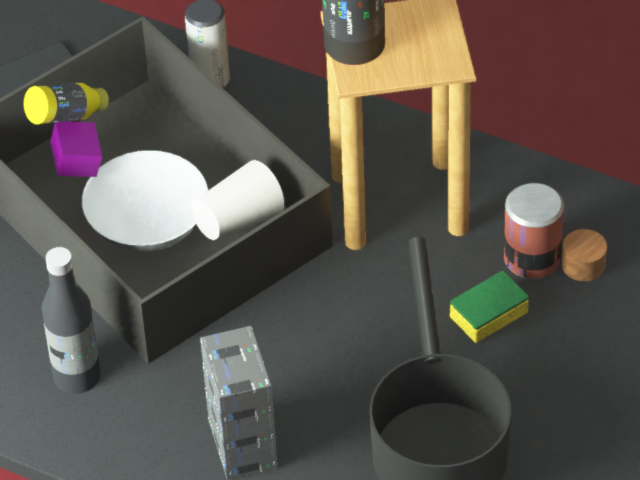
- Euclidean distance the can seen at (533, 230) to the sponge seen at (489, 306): 0.4 feet
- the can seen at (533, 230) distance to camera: 11.7 feet
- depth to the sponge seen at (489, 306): 11.7 feet
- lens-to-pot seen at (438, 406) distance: 11.5 feet
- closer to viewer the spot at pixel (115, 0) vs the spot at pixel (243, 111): The spot at pixel (243, 111)
